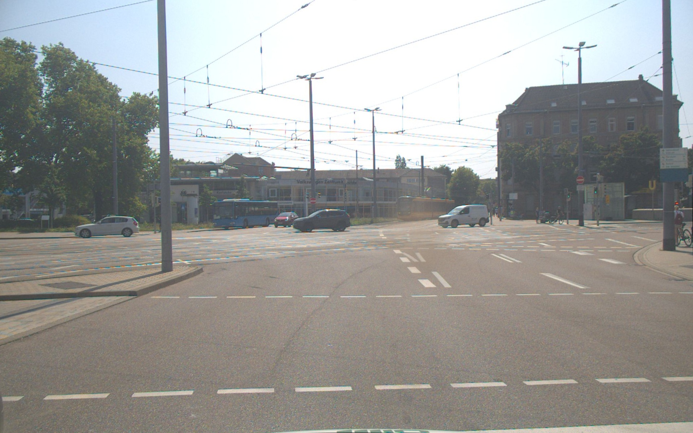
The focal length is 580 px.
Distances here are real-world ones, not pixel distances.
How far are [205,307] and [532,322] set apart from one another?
5181mm

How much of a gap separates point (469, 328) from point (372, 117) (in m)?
70.4

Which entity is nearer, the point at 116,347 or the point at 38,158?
the point at 116,347

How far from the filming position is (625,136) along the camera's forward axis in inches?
3048

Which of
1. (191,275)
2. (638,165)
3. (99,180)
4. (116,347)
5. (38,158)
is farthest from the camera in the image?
(638,165)

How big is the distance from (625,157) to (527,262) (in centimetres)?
6621

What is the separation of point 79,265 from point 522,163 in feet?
226

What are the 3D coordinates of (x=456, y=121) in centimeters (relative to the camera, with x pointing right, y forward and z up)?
(521, 2908, 433)

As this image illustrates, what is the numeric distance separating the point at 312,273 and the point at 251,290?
11.4 ft

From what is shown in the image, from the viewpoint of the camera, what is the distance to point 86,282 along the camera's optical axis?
39.5ft

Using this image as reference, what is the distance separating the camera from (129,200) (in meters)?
79.6

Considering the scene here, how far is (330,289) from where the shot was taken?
1194 centimetres

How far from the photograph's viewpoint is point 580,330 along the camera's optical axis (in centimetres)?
772

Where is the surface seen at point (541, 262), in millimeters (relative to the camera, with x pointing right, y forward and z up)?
(5901, 18171, -1477)

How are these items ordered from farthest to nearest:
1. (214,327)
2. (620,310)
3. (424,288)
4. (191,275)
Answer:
1. (191,275)
2. (424,288)
3. (620,310)
4. (214,327)

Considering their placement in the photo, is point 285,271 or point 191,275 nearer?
point 191,275

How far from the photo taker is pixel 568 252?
22.1 metres

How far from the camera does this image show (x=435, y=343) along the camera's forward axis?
692 centimetres

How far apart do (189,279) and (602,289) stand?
9.09 meters

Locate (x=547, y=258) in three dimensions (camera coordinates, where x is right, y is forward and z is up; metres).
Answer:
(6.49, 19.41, -1.44)

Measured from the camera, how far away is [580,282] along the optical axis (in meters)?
13.4

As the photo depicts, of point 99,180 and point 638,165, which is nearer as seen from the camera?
point 99,180

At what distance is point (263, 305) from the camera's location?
9.78m
